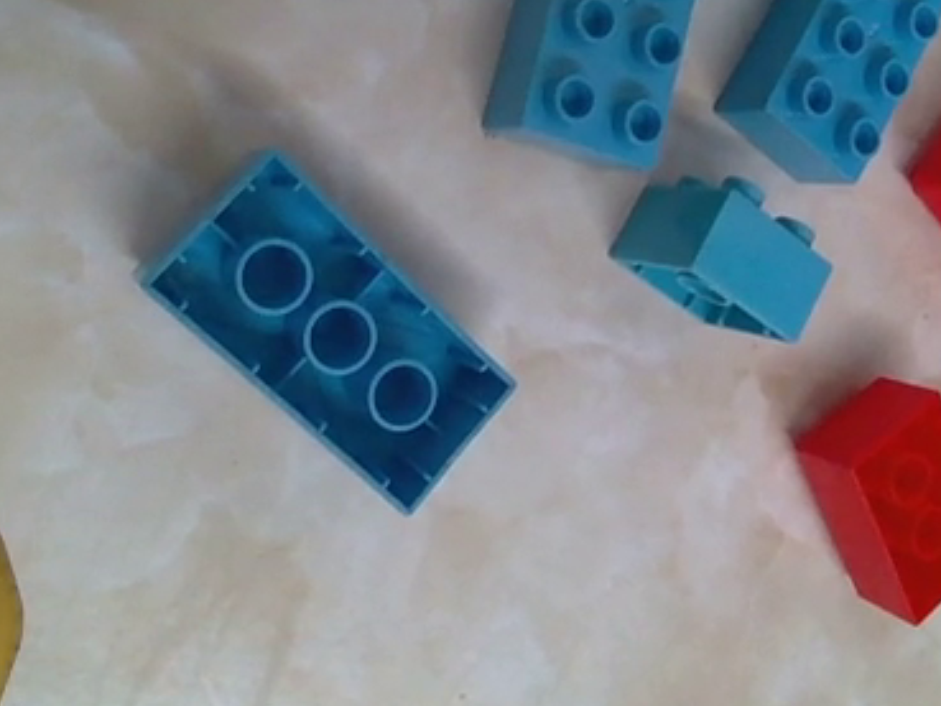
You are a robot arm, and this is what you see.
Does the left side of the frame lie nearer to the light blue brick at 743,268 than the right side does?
no
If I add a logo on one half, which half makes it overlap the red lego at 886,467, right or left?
right
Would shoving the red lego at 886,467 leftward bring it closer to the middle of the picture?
yes
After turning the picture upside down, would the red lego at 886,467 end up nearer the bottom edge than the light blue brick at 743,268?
no
